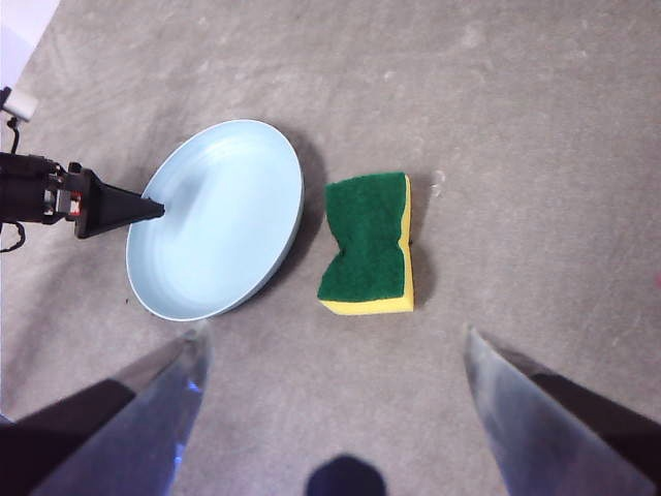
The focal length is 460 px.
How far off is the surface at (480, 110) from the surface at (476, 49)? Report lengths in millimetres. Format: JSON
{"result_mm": 62}

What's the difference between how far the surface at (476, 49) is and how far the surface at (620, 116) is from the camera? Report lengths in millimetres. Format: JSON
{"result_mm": 73}

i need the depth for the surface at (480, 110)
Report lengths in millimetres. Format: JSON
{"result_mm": 369}

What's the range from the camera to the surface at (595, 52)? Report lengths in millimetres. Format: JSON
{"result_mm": 341}

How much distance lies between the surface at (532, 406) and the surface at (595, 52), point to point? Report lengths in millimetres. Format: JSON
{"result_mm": 342}

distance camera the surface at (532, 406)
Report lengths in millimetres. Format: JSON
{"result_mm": 88}

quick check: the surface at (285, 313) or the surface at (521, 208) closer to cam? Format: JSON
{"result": "surface at (521, 208)"}

